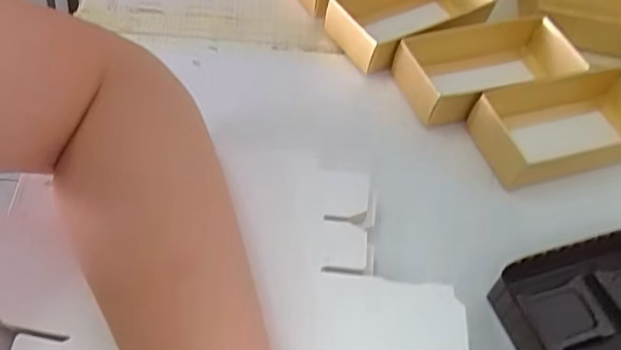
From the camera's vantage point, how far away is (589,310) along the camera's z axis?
0.308m

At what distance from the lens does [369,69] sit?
400mm

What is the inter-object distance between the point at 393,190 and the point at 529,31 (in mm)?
185

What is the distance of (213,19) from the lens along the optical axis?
42.0 cm

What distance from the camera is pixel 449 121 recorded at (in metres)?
0.378

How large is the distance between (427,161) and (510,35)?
0.452 feet

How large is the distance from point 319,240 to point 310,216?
16mm

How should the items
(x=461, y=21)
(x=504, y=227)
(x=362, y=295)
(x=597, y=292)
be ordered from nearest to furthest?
1. (x=362, y=295)
2. (x=597, y=292)
3. (x=504, y=227)
4. (x=461, y=21)

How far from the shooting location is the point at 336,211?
0.308 meters

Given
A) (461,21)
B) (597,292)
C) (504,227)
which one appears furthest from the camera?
(461,21)

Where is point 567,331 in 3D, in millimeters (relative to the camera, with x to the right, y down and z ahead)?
(128, 78, 301)

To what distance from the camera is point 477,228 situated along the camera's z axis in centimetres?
34.7

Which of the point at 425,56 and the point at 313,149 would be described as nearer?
the point at 313,149

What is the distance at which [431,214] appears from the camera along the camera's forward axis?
34.0cm

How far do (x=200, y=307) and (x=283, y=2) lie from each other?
29.0cm

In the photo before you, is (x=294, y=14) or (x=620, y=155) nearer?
(x=620, y=155)

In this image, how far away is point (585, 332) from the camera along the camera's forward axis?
0.302 metres

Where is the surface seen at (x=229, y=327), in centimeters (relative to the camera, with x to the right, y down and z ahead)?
(-3.3, 6.1, 22.8)

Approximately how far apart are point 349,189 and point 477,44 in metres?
0.179

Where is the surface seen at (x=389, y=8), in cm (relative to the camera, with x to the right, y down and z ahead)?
(6.1, -13.0, 44.4)

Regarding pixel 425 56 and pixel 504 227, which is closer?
pixel 504 227

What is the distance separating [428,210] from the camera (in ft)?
1.114

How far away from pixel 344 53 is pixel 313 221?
151 mm
